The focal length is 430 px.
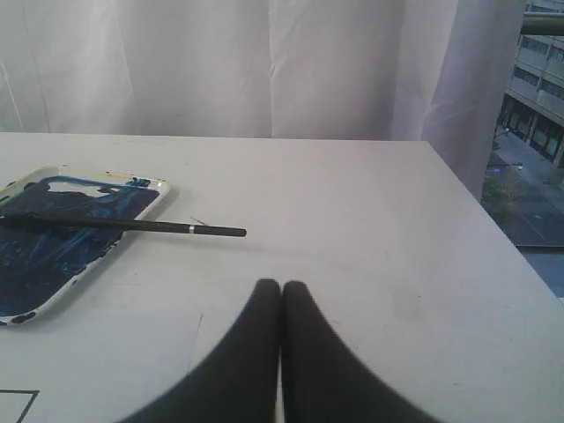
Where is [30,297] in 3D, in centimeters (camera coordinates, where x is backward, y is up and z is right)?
(-38.2, -9.2, -21.8)

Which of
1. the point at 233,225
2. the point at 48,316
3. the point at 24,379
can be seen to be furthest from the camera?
the point at 233,225

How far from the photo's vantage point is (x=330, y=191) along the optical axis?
0.556 meters

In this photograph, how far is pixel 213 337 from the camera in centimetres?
35.2

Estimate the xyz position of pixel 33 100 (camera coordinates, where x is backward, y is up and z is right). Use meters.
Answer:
(-0.722, 0.149, -0.408)

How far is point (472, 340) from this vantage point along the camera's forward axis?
349mm

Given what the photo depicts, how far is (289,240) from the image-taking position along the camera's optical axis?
1.534 feet

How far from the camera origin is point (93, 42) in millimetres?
669

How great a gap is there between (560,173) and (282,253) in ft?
7.214

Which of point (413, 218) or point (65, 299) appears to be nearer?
point (65, 299)

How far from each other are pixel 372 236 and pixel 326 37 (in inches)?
13.14

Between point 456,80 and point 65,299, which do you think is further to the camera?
point 456,80

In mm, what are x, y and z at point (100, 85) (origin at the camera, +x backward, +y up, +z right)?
(-705, 170, -291)

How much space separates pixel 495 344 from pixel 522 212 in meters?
1.748

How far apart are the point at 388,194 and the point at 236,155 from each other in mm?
234

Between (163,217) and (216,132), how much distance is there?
265 mm

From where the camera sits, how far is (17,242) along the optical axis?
1.475 feet

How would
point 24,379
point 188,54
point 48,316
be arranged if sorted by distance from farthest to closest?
1. point 188,54
2. point 48,316
3. point 24,379

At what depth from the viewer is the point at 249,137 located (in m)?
0.732

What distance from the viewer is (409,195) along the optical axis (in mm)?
547

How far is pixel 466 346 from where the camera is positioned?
1.130ft

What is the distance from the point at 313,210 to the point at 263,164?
0.459 feet
